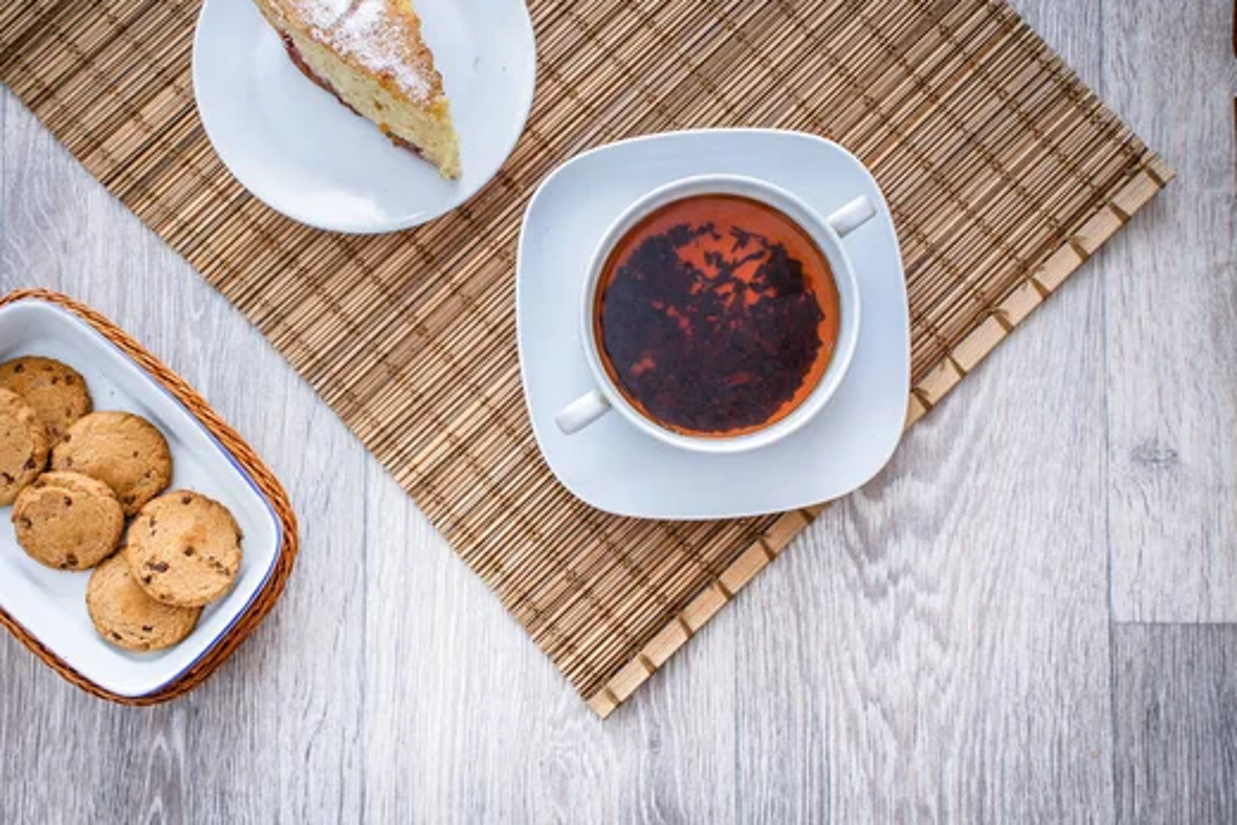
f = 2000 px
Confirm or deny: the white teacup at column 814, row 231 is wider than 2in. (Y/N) Y
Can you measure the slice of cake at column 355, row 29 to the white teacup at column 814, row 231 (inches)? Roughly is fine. Straight line: 8in.
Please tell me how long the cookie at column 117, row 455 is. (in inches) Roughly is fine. Roughly 2in.
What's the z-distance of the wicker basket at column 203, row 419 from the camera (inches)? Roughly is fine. Roughly 34in from the viewpoint.
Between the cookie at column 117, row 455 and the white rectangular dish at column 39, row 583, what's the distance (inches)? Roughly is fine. Around 3in.
